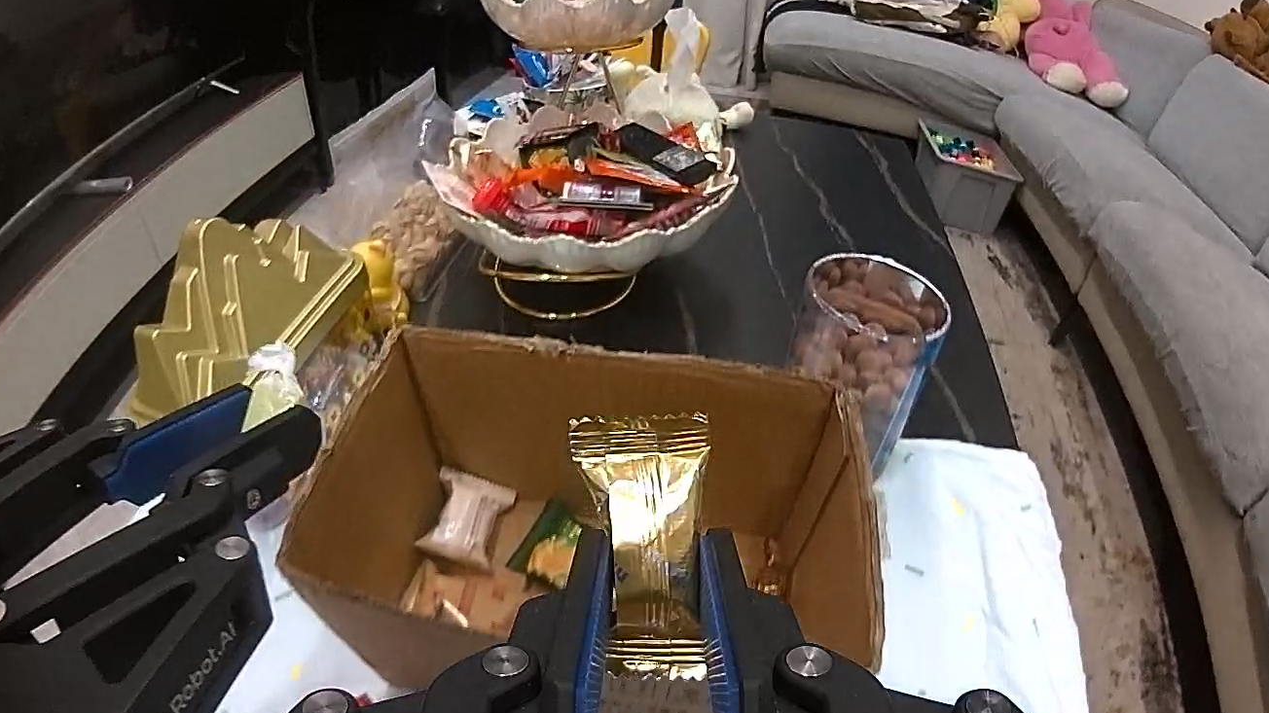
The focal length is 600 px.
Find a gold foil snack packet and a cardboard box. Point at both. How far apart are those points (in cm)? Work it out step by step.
Gold foil snack packet: at (642, 469), depth ≈ 11.9 cm
Cardboard box: at (486, 407), depth ≈ 32.1 cm
Offset in the image plane ≈ 9.0 cm
Depth offset = 32.1 - 11.9 = 20.2 cm
Straight-line distance = √(offset in the image plane² + depth offset²) = √(9.0² + 20.2²) = 22.1 cm
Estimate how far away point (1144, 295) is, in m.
0.775
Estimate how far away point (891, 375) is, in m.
0.345
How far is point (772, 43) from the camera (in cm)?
160.0
